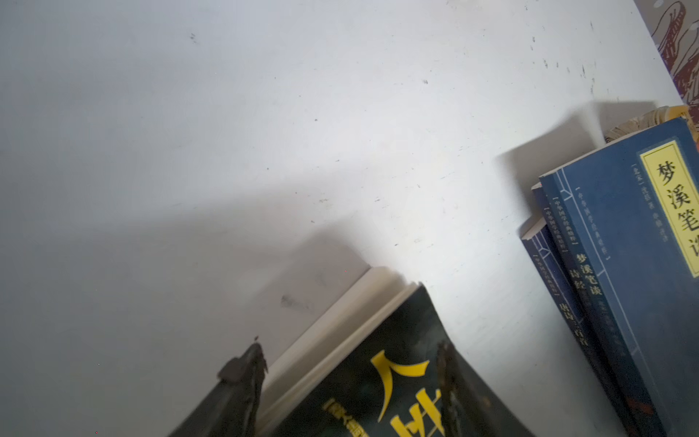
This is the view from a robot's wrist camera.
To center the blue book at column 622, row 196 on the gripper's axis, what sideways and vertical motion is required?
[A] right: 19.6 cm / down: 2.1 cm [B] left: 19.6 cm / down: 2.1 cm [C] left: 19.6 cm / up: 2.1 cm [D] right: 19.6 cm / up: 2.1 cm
[D] right: 19.6 cm / up: 2.1 cm
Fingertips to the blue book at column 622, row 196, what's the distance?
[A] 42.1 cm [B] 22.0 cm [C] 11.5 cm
[B] 22.0 cm
